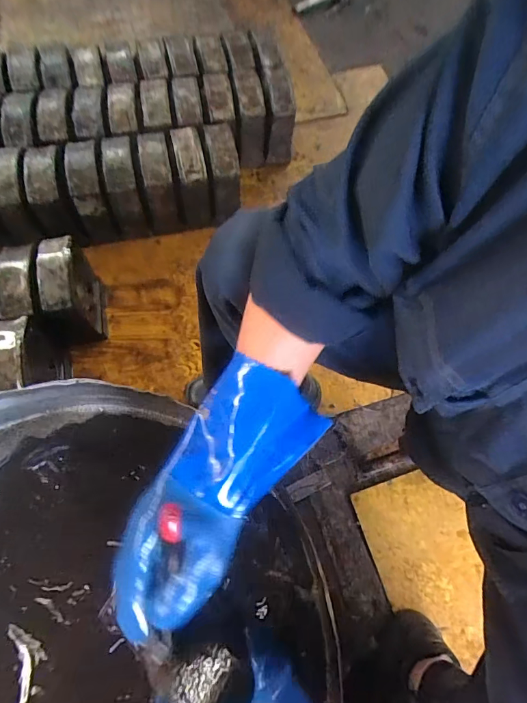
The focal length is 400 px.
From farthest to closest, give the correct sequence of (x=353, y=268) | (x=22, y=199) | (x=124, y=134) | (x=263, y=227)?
(x=124, y=134) → (x=22, y=199) → (x=263, y=227) → (x=353, y=268)

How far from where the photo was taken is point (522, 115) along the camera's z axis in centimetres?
16.6

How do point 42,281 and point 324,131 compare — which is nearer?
point 42,281

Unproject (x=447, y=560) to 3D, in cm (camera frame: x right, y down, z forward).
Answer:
(33.7, 38.4, 72.8)

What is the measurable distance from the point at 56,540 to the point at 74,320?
0.49 metres

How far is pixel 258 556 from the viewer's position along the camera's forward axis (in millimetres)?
458

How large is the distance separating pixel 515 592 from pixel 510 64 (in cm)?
39.7

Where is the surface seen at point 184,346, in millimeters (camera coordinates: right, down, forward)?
(-171, -10, 866)

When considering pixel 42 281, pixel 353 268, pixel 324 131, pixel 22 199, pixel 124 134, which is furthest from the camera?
pixel 324 131

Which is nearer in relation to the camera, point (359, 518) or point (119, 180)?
point (359, 518)

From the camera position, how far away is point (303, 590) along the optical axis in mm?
448

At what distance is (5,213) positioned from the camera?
0.83 m

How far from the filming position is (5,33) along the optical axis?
4.556 feet

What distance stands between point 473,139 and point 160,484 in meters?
0.31

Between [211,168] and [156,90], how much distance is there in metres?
0.29

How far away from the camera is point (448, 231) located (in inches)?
8.88

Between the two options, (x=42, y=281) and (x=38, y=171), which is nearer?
(x=42, y=281)

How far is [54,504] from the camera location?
471 millimetres

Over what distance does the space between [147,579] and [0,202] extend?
823mm

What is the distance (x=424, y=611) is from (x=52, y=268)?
0.91 m

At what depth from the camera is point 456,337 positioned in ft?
0.77

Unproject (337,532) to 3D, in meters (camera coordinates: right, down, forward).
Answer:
(0.137, 0.338, 0.739)

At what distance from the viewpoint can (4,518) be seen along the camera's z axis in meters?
0.46
